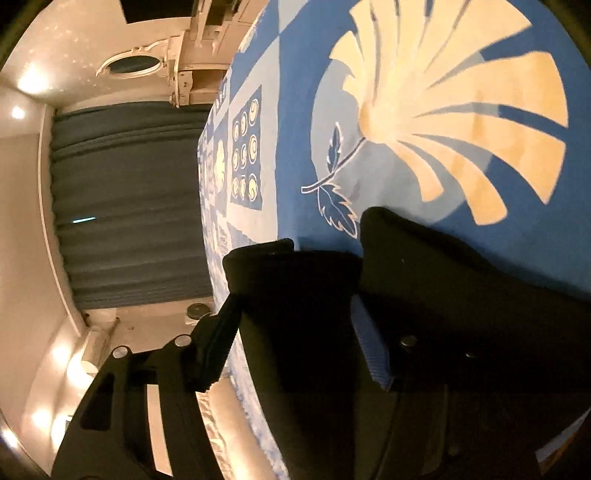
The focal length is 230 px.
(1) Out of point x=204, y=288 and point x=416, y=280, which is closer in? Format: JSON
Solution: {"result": "point x=416, y=280"}
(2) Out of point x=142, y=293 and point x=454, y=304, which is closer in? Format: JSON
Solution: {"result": "point x=454, y=304"}
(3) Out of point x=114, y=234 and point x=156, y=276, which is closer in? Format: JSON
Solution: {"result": "point x=114, y=234"}
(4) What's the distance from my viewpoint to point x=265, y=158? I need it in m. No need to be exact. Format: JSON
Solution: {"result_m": 0.2}
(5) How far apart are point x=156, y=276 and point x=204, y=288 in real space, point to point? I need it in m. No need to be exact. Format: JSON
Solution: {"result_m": 0.7}
